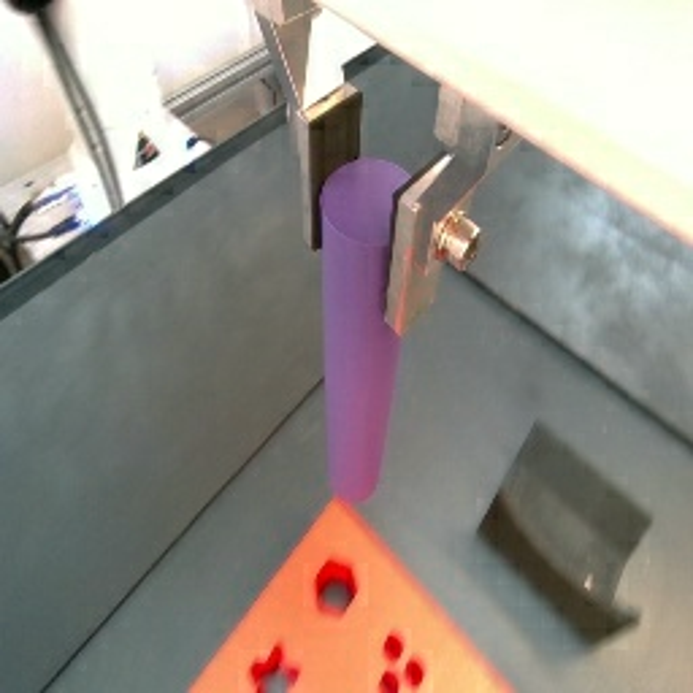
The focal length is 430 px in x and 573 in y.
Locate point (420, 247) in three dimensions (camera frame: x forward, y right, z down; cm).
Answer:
(12.5, 2.4, -2.3)

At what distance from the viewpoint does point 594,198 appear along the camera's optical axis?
510 mm

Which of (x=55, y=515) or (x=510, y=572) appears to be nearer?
(x=55, y=515)

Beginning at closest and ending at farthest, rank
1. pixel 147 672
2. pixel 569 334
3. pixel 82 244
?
pixel 147 672 → pixel 82 244 → pixel 569 334

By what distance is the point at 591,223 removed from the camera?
51.2 cm

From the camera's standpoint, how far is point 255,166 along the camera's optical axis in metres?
0.453

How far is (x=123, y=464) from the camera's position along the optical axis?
38.4 cm

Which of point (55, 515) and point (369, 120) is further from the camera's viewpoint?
point (369, 120)

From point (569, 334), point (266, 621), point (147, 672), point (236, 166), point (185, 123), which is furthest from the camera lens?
point (185, 123)

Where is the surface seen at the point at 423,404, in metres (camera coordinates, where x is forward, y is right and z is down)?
(0.493, 0.099, 0.048)

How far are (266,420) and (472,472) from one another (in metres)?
0.225

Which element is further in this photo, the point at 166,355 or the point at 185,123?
the point at 185,123

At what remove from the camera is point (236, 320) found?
0.442 metres

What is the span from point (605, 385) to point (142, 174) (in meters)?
0.605

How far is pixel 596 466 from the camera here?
17.99 inches

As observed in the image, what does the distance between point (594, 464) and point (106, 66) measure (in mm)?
626

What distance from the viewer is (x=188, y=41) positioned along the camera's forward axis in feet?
2.957

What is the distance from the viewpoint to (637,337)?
487mm

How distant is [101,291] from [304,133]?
12.16 inches

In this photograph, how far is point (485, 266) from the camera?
0.572 m

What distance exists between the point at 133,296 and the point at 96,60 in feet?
0.715

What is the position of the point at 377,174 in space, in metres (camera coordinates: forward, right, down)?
(0.155, 0.014, -0.048)

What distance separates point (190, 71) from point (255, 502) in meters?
0.785
